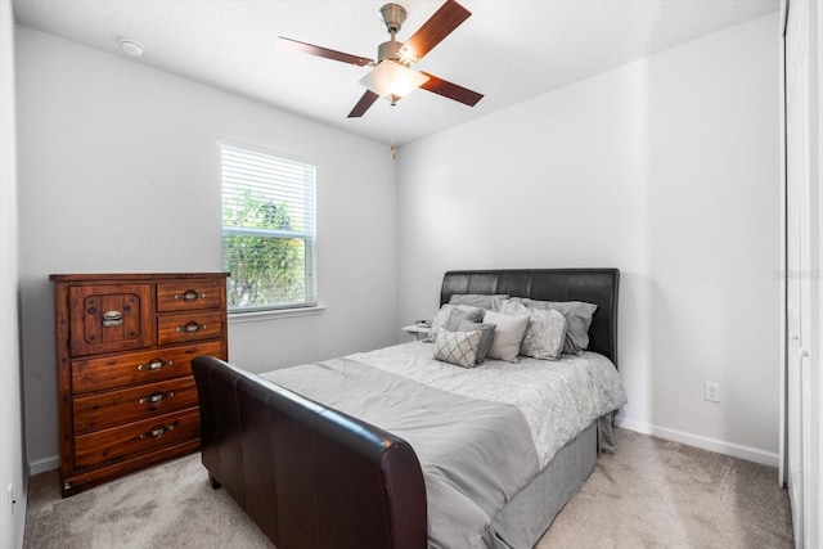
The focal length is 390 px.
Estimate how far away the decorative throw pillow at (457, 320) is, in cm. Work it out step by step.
Edge pixels: (460, 309), (451, 331)
Real span ≈ 17.3 cm
Span in pixels = √((460 - 451)² + (331 - 309)²) = 24 px
Depth = focal length · real span / span in pixels = 390 · 17.3 / 24 = 281.1 cm
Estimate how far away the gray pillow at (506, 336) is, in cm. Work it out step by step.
Edge pixels: (506, 313), (506, 361)
Real span ≈ 31.7 cm
Span in pixels = 361 - 313 = 48 px
Depth = focal length · real span / span in pixels = 390 · 31.7 / 48 = 257.6 cm
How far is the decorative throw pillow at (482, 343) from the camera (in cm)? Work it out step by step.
Edge pixels: (473, 321), (473, 365)
Real span ≈ 28.4 cm
Span in pixels = 365 - 321 = 44 px
Depth = focal length · real span / span in pixels = 390 · 28.4 / 44 = 251.7 cm
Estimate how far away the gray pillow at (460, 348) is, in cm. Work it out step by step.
Edge pixels: (434, 348), (478, 348)
Real span ≈ 27.6 cm
Span in pixels = 478 - 434 = 44 px
Depth = focal length · real span / span in pixels = 390 · 27.6 / 44 = 244.6 cm
